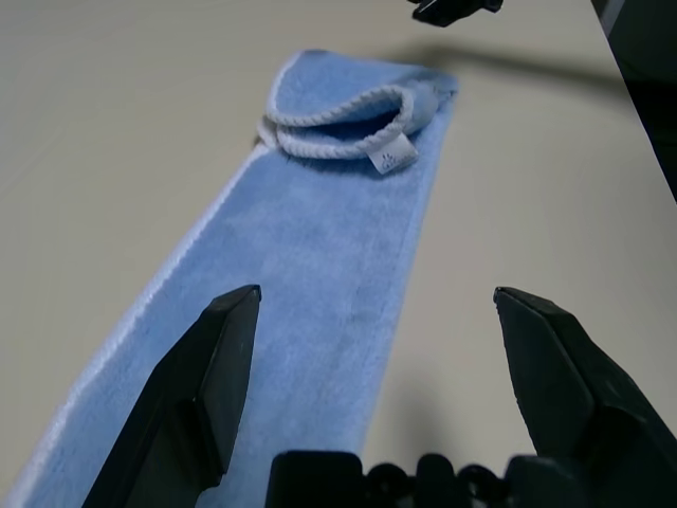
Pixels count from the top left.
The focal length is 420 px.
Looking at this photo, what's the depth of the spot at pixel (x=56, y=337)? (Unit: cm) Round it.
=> Roughly 19 centimeters from the viewpoint.
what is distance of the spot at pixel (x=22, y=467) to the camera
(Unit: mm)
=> Around 154 millimeters.
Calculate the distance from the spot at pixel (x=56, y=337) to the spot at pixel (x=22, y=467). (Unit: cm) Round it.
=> That's roughly 6 centimeters.
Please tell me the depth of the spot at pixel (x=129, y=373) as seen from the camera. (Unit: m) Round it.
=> Close to 0.18 meters.
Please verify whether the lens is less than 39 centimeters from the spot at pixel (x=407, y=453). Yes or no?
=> Yes
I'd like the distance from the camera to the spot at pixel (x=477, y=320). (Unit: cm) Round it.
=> It's about 21 centimeters away.
